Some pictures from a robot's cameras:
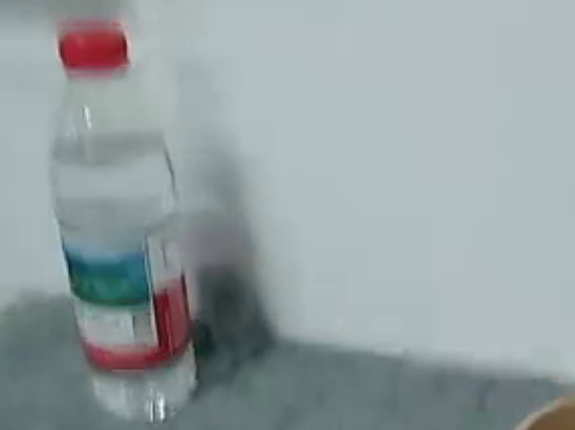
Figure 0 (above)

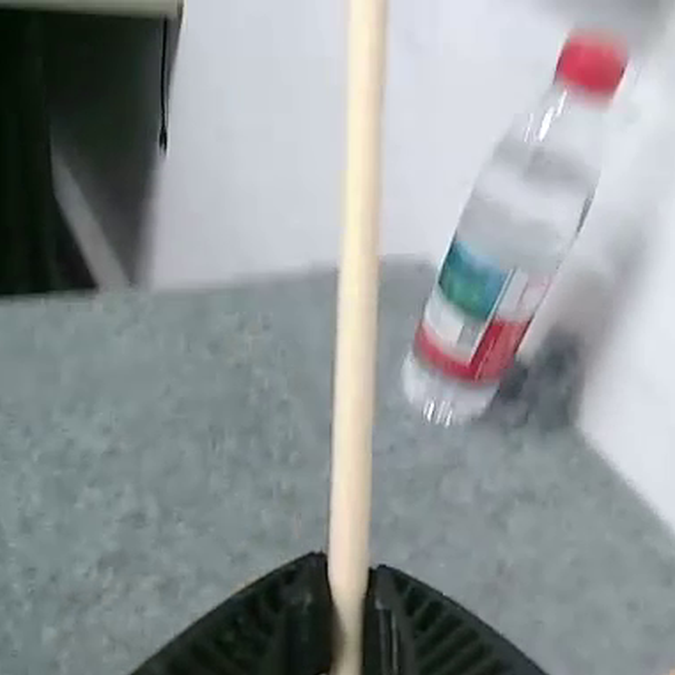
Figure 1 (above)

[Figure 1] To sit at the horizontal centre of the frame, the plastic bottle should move left.
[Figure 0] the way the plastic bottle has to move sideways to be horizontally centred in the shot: right.
